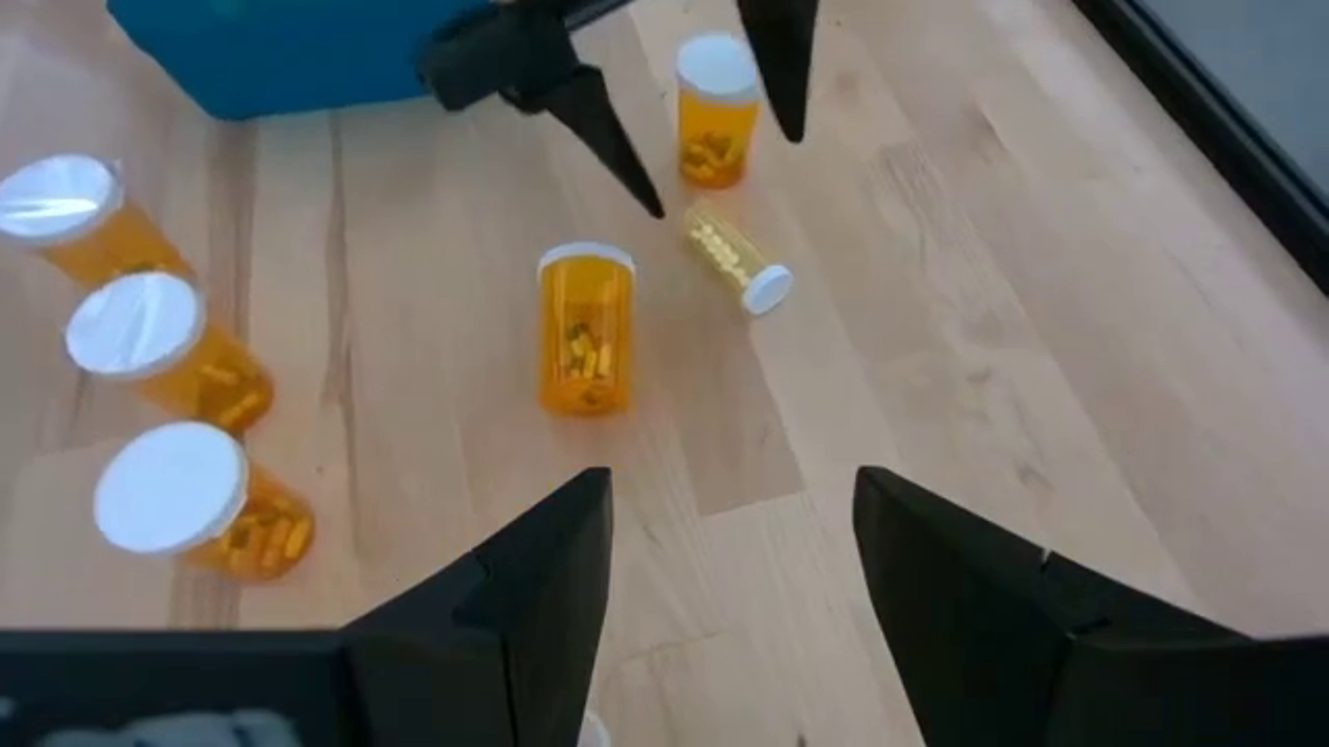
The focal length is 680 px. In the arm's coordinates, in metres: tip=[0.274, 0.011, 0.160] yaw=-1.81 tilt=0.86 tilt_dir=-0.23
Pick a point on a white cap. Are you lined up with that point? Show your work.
White cap: at (173, 480)
Where the gripper would land if lowered vertically: (699, 640)
Offset right in the image: about -0.173 m
Offset up in the image: about 0.040 m
Image right, in the arm's axes = (cos(yaw), sin(yaw)) = (cos(-1.81), sin(-1.81)) = (-0.237, -0.972)
Image up, in the arm's axes = (-sin(yaw), cos(yaw)) = (0.972, -0.237)
Move = offset right * image right + offset up * image up = -0.173 * (-0.237, -0.972) + 0.040 * (0.972, -0.237) = (0.080, 0.159) m
New position = tip + move = (0.274, 0.011) + (0.080, 0.159) = (0.354, 0.170) m
Length of the move = sqrt(0.080^2 + 0.159^2) = 0.178 m
Lined up (within 0.02 m)? 0.178 >= 0.02, so no
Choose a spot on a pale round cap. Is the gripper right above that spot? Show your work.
Pale round cap: at (63, 194)
Where the gripper would land if lowered vertically: (699, 640)
Offset right in the image: about -0.259 m
Offset up in the image: about 0.161 m
Image right, in the arm's axes = (cos(yaw), sin(yaw)) = (cos(-1.81), sin(-1.81)) = (-0.237, -0.972)
Image up, in the arm's axes = (-sin(yaw), cos(yaw)) = (0.972, -0.237)
Move = offset right * image right + offset up * image up = -0.259 * (-0.237, -0.972) + 0.161 * (0.972, -0.237) = (0.218, 0.214) m
New position = tip + move = (0.274, 0.011) + (0.218, 0.214) = (0.492, 0.225) m
Length of the move = sqrt(0.218^2 + 0.214^2) = 0.305 m
Lined up (within 0.02 m)? 0.305 >= 0.02, so no
